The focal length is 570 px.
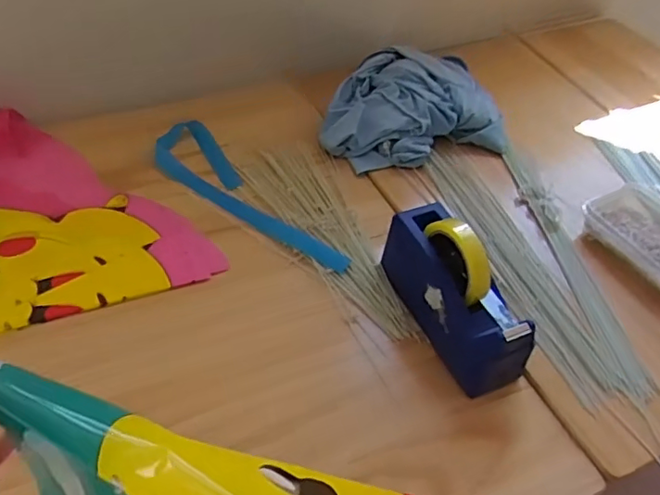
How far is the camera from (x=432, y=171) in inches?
33.27

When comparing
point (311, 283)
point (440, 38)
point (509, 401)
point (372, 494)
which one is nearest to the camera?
point (372, 494)

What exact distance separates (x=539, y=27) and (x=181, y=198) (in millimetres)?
951

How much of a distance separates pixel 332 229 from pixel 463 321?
0.22m

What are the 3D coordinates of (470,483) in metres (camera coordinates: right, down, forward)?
(0.134, 0.226, 0.545)

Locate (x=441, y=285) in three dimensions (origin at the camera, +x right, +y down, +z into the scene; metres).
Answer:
(0.119, 0.040, 0.606)

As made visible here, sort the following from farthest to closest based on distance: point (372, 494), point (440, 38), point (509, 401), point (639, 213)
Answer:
point (440, 38), point (639, 213), point (509, 401), point (372, 494)

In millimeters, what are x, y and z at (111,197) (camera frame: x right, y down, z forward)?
(-292, -66, 761)

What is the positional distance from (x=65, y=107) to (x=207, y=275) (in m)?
0.75

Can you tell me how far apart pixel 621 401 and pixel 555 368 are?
72 mm

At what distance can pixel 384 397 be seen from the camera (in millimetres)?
598

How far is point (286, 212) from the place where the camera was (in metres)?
0.76

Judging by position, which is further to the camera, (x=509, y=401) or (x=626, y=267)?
(x=626, y=267)

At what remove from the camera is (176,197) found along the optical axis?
769 mm

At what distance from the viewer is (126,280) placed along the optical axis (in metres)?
0.67

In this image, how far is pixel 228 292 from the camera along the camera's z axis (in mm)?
657

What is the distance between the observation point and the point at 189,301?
648mm

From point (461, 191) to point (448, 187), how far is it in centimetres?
1.9

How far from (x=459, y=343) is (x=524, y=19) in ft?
3.21

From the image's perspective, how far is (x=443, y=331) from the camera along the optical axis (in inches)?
24.19

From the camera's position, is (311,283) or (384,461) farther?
(311,283)

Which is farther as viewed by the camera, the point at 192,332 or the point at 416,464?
the point at 192,332

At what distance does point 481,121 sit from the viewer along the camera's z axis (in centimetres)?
88.9
